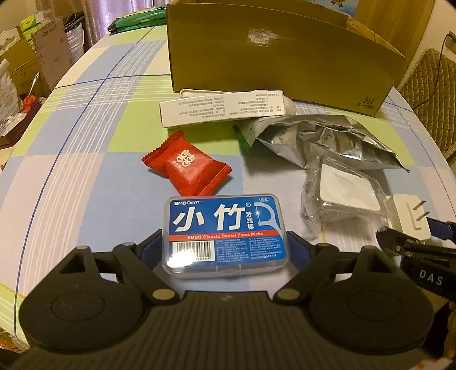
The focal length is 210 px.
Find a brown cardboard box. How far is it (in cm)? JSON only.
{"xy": [303, 49], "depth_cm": 21.2}
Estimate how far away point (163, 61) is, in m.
0.330
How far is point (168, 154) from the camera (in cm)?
18.5
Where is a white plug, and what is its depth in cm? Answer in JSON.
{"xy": [407, 219], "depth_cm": 15.1}
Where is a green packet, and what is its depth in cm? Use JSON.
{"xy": [157, 13], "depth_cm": 42.3}
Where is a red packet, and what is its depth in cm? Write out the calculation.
Location: (190, 170)
Opposite edges: (161, 144), (215, 189)
Apparent size = √((215 − 161)² + (189 − 144)²) = 70 px
Actual size ≈ 6.4 cm
Depth = focal length × actual size / apparent size = 210 × 6.4 / 70 = 19.2 cm
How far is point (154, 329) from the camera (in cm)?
4.4
